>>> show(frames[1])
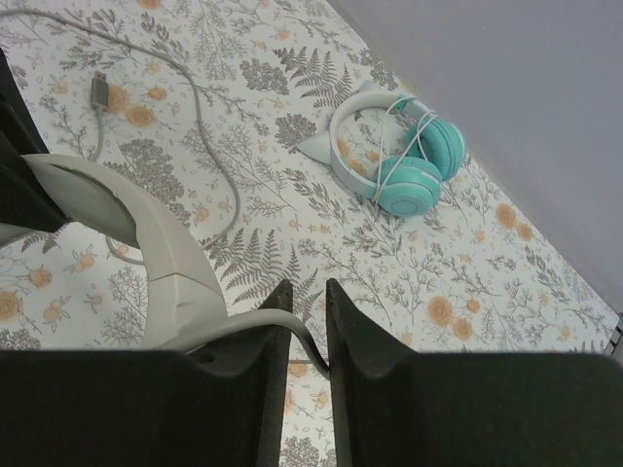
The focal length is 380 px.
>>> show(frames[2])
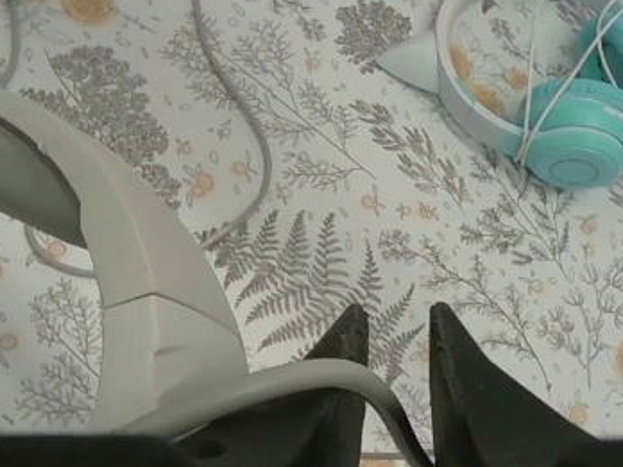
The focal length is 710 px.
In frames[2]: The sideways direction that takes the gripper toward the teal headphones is right.
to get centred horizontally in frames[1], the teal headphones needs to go left.
